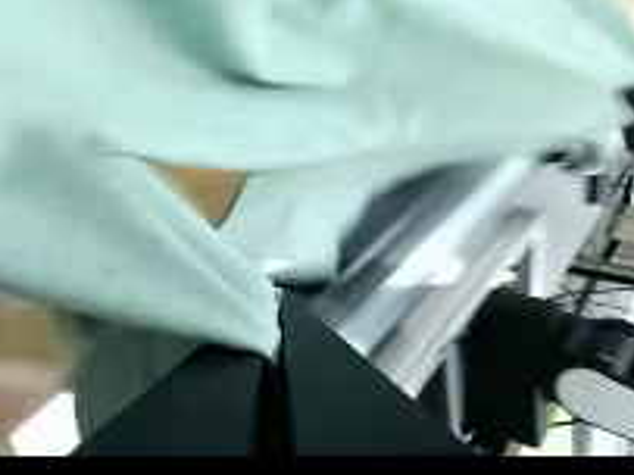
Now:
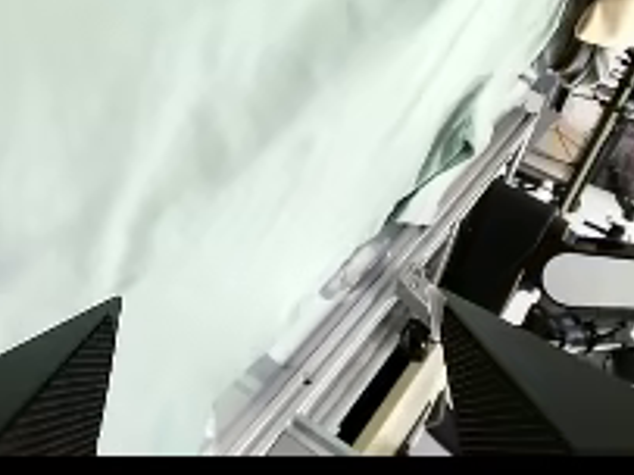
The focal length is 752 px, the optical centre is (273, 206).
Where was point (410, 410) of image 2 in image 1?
out of view
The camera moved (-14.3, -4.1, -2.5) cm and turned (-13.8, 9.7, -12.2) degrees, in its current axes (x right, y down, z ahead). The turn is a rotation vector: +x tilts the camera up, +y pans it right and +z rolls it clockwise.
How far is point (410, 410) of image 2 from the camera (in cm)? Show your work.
Same point in image 1: out of view, so can't triangulate
Estimated depth ≈ 93.4 cm
